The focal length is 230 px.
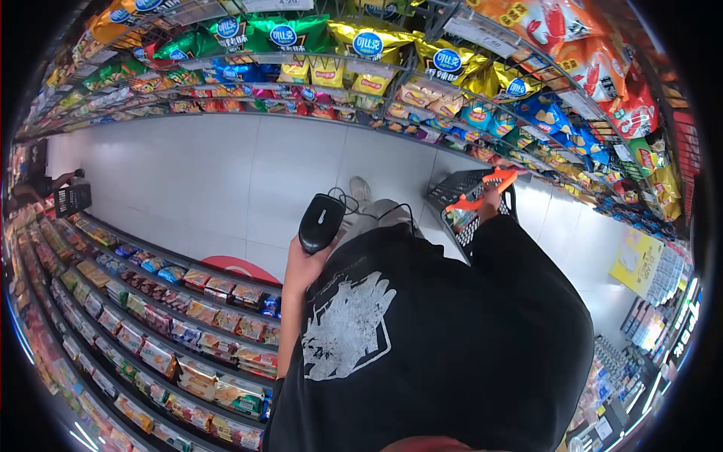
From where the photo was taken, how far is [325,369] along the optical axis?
0.793 feet

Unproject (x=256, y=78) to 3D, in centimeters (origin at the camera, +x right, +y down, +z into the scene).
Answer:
(-33.0, -49.5, 61.8)

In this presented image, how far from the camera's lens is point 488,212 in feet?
2.02

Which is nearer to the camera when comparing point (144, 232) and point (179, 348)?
point (179, 348)

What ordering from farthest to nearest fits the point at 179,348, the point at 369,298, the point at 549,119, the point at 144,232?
the point at 144,232 > the point at 179,348 > the point at 549,119 > the point at 369,298

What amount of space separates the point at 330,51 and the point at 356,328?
61.5 cm

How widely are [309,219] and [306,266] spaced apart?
86 mm

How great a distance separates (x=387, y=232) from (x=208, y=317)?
4.227ft

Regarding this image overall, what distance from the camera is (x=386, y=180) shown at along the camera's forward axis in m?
1.43

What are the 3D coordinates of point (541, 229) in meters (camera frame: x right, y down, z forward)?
(1.588, 0.042, 1.484)

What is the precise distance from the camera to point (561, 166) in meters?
0.68

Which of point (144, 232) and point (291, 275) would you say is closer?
point (291, 275)

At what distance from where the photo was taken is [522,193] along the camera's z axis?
1492mm

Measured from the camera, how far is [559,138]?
16.15 inches

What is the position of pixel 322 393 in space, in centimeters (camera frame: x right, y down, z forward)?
(-3.6, 19.1, 20.9)

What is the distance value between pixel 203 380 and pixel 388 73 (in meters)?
1.40

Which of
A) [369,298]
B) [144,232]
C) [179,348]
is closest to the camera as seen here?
[369,298]

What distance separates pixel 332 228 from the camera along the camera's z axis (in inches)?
15.83

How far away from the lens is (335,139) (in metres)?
1.38

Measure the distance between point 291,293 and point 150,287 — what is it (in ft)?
4.85

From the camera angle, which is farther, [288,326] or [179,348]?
[179,348]

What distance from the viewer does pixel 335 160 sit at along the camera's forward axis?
1403 mm

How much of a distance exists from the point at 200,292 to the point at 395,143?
5.326 feet
